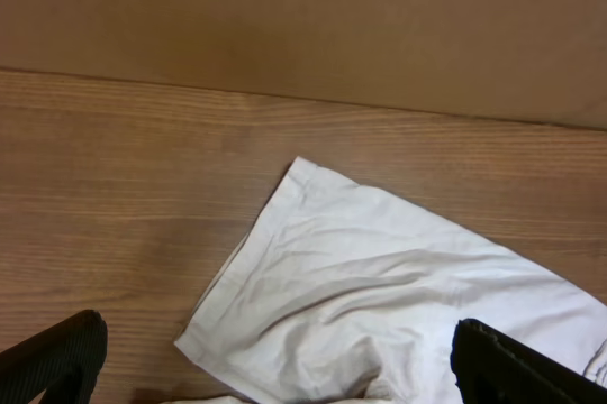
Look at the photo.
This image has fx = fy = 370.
Ignoring left-right and up-down, how far ahead of the fingers along the gripper's axis is the pale cloth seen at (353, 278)?
=> The pale cloth is 27.1 centimetres ahead.
Determine the left-right offset of the pale cloth from the fingertips.
=> About 8.3 centimetres right.
